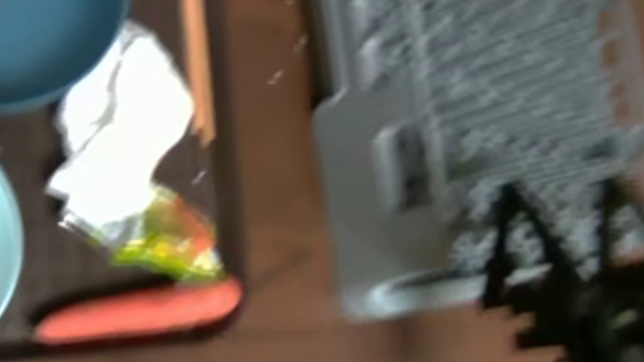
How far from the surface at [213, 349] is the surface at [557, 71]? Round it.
approx. 50 cm
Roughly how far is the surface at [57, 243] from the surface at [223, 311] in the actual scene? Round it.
approx. 11 cm
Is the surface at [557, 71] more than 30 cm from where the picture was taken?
yes
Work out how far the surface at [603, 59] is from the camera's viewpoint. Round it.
approx. 84 cm
